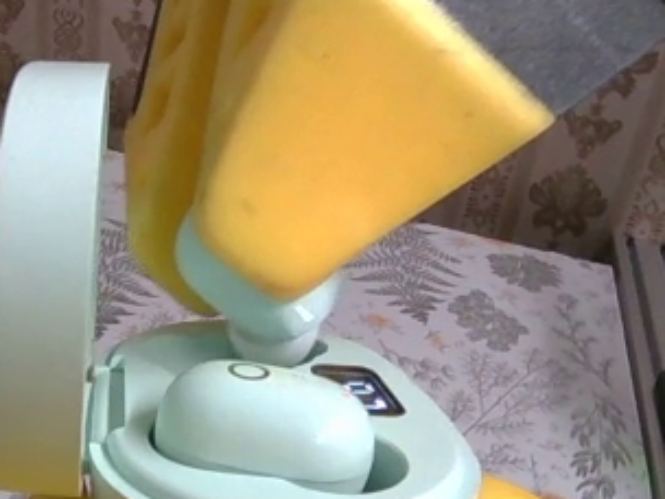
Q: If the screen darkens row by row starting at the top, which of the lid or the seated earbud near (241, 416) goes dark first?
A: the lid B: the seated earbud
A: A: the lid
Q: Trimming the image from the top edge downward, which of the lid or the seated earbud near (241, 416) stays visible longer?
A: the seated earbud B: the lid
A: A: the seated earbud
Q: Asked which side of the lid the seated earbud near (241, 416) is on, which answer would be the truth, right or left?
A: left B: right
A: B: right
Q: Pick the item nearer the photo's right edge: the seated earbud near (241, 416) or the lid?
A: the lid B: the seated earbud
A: B: the seated earbud
